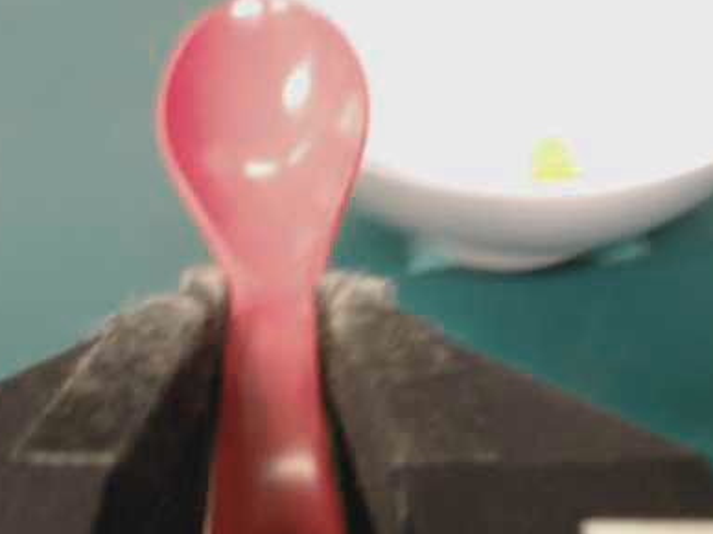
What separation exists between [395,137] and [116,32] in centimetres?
13.2

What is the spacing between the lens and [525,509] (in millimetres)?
82

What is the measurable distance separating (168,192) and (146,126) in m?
0.04

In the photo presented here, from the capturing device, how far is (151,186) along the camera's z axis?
374mm

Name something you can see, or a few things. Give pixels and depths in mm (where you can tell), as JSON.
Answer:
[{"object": "block", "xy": [553, 157], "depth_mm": 341}, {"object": "bowl", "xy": [666, 192], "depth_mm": 277}, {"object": "spoon", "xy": [264, 166]}]

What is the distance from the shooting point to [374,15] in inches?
14.67

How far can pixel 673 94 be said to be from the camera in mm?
360

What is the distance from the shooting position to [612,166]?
35.4 cm

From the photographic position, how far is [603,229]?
0.29 meters

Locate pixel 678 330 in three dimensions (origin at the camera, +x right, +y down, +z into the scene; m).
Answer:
(0.086, 0.017, 0.326)

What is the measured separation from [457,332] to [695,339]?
62 millimetres

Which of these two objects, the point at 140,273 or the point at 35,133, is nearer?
the point at 140,273

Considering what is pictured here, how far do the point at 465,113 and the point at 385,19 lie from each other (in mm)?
38

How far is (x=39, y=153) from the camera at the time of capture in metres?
0.39

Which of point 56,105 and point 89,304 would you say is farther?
point 56,105

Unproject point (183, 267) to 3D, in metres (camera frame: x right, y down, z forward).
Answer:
(-0.051, 0.000, 0.349)

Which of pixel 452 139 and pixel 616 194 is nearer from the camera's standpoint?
pixel 616 194

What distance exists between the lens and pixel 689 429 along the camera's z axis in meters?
0.30
